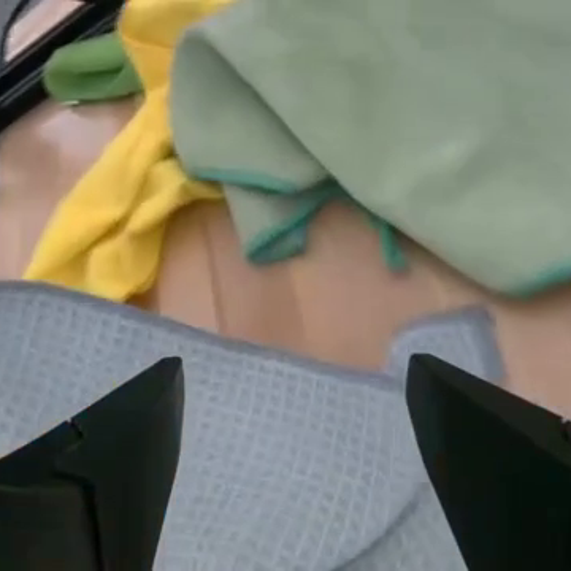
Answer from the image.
What forward distance along the tool axis separates the fingertips from the yellow towel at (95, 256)? Answer: roughly 26.1 centimetres
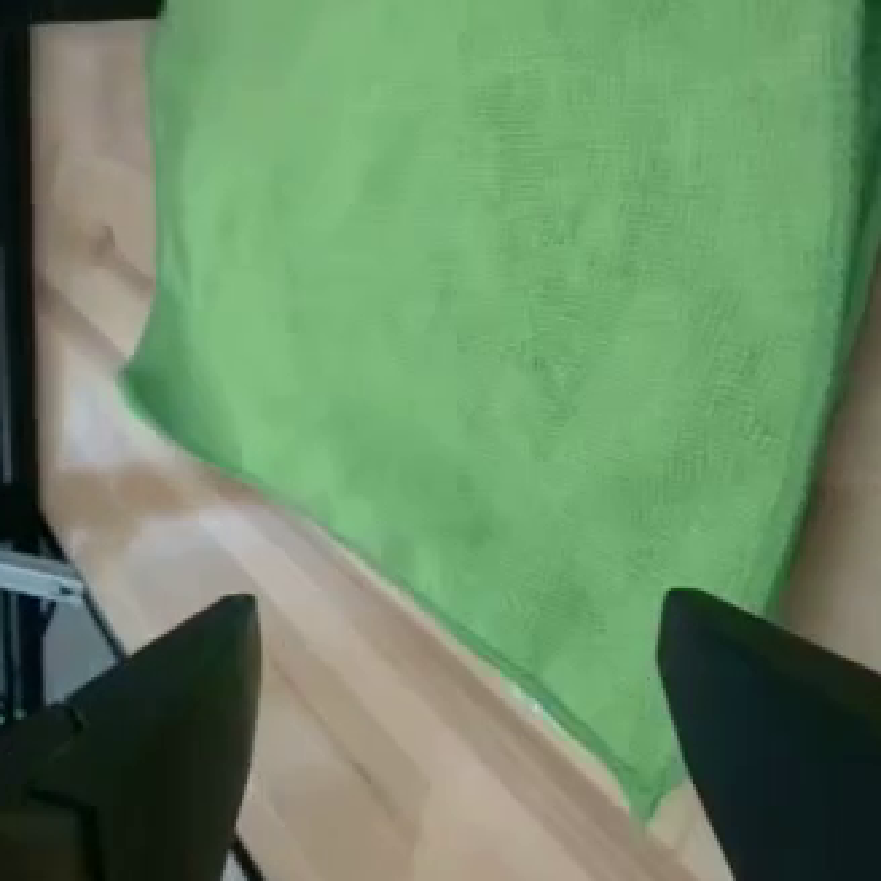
What forward distance along the tool axis separates the fingertips from the green cloth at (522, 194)? Answer: roughly 12.2 centimetres
